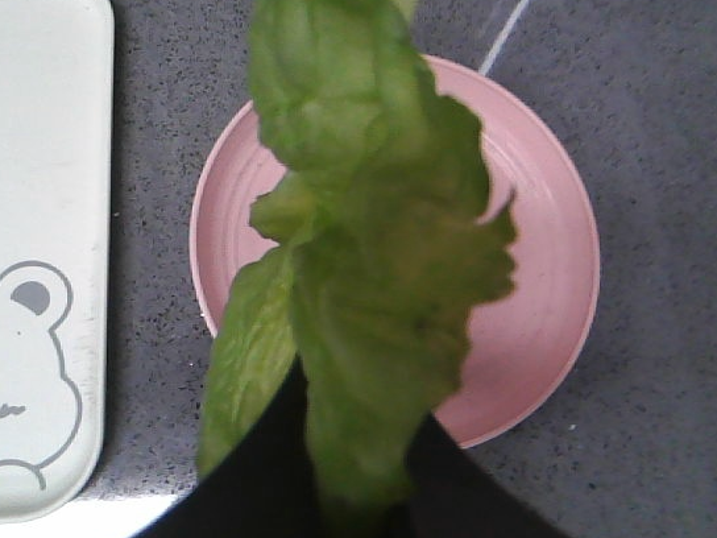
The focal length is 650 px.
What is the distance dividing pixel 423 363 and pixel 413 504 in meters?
0.015

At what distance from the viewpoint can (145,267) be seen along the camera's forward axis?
1.029 ft

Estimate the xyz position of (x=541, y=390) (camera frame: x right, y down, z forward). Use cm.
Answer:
(8.4, 5.6, 30.6)

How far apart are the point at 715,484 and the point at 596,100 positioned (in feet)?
0.684

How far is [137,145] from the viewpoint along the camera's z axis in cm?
32.5

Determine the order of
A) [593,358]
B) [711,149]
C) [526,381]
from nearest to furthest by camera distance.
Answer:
[526,381]
[593,358]
[711,149]

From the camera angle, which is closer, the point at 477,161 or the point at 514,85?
the point at 477,161

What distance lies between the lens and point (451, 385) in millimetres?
78

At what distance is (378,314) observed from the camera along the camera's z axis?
0.246 ft

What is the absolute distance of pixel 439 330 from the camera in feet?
0.250

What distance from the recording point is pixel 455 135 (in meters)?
0.079

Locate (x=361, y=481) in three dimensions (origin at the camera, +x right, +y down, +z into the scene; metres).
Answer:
(0.000, 0.027, 0.083)

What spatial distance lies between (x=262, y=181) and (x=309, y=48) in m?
0.245

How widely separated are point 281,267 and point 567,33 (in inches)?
12.49

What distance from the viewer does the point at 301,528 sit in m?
0.066

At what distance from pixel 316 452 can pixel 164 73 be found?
11.68 inches

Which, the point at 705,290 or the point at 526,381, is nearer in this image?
the point at 526,381

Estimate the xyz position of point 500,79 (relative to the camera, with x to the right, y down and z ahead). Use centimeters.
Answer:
(7.9, -10.5, 35.9)

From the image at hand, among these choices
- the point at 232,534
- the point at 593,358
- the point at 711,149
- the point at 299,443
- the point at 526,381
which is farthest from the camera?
the point at 711,149

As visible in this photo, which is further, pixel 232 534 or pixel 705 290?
pixel 705 290

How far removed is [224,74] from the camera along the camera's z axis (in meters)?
0.339

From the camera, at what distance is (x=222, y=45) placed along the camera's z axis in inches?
13.47

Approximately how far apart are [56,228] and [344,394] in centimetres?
26.5
